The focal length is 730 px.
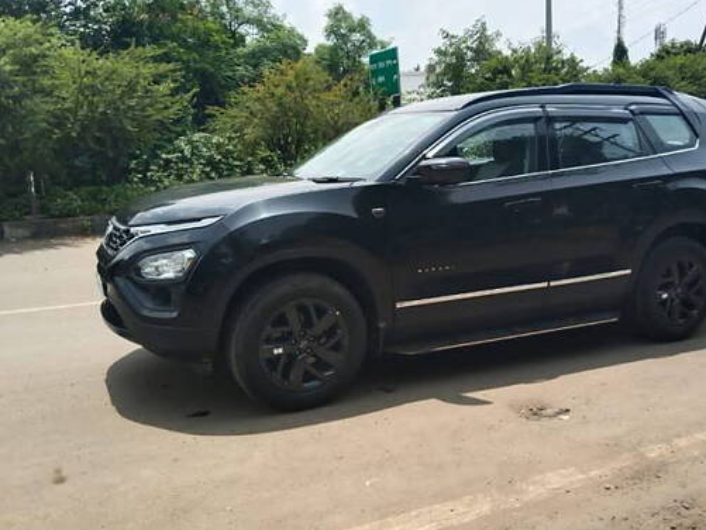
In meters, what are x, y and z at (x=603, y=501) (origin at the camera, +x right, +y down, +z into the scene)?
(1.10, 1.04, 3.20)

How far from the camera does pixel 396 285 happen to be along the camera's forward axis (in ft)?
14.6

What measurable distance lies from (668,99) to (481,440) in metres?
3.41

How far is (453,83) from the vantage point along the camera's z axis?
21.5 metres

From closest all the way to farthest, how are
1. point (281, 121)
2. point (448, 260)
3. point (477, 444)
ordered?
point (477, 444), point (448, 260), point (281, 121)

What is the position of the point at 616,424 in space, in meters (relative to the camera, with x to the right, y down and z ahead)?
(1.46, 0.89, 4.01)

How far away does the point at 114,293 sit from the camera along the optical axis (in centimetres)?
424

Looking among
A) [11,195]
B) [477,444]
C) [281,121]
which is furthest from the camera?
[281,121]

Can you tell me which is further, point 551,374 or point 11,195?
point 11,195

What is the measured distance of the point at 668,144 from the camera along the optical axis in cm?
545

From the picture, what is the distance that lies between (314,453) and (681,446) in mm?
1883

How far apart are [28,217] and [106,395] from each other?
9315mm

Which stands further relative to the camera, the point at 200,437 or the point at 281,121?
the point at 281,121

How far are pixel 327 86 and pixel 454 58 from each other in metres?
6.34

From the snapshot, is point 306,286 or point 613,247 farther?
point 613,247

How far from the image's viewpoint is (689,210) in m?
5.34

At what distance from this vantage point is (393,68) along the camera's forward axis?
15.0 metres

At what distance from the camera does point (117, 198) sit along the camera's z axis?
44.4 feet

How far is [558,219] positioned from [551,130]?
636 millimetres

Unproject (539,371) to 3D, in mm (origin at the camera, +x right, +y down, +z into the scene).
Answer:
(1265, 723, 4945)

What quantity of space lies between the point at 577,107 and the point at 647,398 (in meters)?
2.08

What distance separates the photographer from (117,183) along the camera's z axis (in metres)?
14.4

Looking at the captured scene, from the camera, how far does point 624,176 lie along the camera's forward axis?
16.8ft
